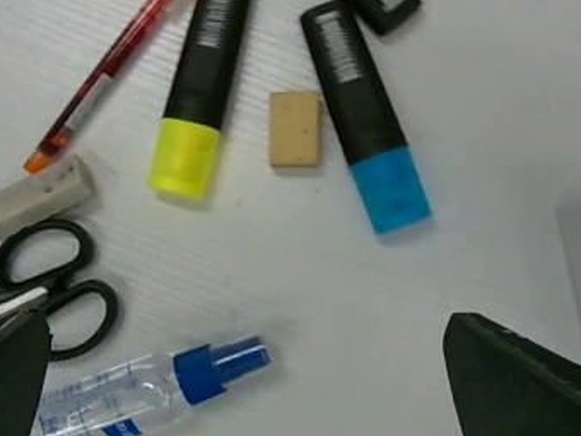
Q: Is the eraser @ x=60, y=187 further left than the gripper is?
A: yes
Q: Where is the glue bottle @ x=147, y=395 left-right relative to the gripper fingers, and how far (mm)? No need to be exact.
A: left by 39 millimetres
Q: Measured only along the gripper's pointing direction, how far away from the fingertips is the eraser @ x=60, y=187 (mm)? No need to be exact.
A: 127 millimetres
Q: Along the approach direction, how far is the glue bottle @ x=147, y=395 past the fingertips (mm)? No need to be exact.
A: 49 millimetres
